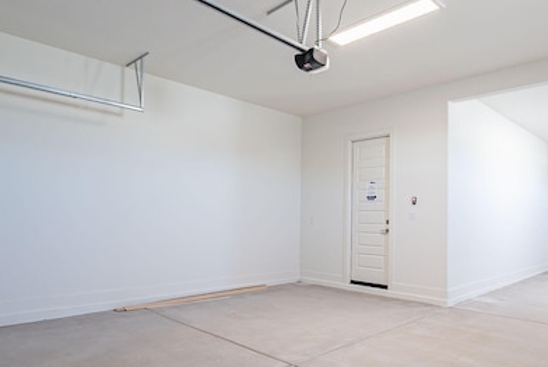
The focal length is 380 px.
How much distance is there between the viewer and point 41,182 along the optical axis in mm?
4516

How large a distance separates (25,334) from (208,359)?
79.8 inches

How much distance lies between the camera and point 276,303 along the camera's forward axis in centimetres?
501

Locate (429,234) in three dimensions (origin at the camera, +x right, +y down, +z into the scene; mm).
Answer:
(2139, 698, 4994)

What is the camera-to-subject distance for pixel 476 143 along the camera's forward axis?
5577 mm

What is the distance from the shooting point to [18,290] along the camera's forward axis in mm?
4291

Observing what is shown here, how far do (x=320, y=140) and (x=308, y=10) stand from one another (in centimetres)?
355

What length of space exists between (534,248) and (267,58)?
678 cm

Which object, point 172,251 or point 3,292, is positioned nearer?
point 3,292

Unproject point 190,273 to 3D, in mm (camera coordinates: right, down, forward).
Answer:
(-1140, 1290, 5511)

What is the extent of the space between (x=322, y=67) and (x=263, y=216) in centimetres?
345

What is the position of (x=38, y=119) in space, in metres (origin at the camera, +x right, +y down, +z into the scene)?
(-2.53, -0.67, 4.57)

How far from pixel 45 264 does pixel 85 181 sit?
1.01 metres

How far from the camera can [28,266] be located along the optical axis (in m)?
4.37

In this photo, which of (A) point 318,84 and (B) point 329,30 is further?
(A) point 318,84

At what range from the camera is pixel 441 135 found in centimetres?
505

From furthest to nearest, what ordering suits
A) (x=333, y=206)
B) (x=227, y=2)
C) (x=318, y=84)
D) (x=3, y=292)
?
(x=333, y=206)
(x=318, y=84)
(x=3, y=292)
(x=227, y=2)

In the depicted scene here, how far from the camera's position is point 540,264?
7648 mm

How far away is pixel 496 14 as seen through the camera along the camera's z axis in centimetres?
339

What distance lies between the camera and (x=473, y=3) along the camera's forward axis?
10.6ft

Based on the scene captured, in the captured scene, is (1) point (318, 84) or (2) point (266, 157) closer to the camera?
(1) point (318, 84)

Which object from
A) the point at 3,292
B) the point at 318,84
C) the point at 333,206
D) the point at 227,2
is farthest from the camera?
the point at 333,206

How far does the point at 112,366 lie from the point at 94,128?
2.97m
